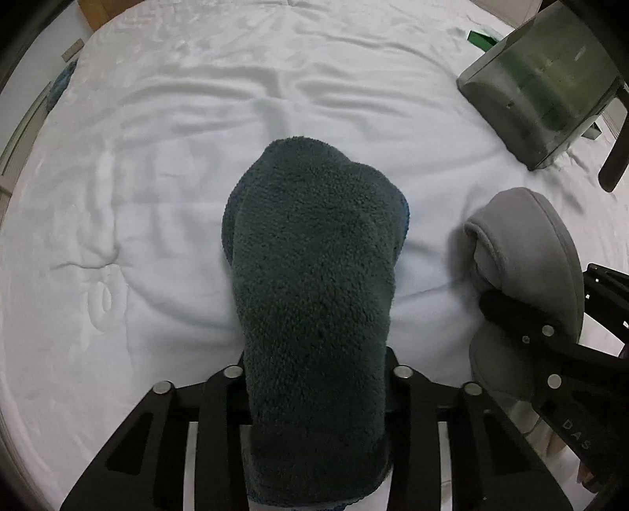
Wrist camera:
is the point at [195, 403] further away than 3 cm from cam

Yes

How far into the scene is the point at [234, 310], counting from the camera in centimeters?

9.9 cm

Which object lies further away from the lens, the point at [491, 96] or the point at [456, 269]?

The point at [491, 96]

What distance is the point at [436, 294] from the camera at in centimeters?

10.2 cm

